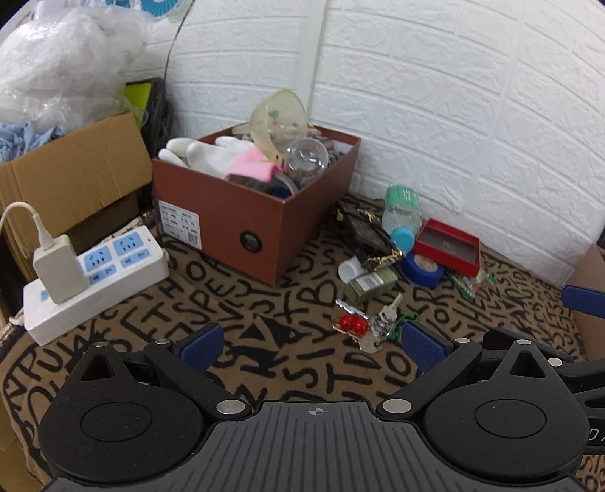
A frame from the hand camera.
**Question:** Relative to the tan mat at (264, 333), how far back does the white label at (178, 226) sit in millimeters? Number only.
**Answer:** 62

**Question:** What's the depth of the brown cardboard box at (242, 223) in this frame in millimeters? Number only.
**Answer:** 273

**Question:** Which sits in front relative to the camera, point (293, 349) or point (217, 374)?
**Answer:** point (217, 374)

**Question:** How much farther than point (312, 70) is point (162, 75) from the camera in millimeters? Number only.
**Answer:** 115

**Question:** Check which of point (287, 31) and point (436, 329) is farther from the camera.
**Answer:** point (287, 31)

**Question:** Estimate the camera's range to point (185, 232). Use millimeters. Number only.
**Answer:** 320

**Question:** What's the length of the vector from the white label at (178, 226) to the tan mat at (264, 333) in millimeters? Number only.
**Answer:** 175

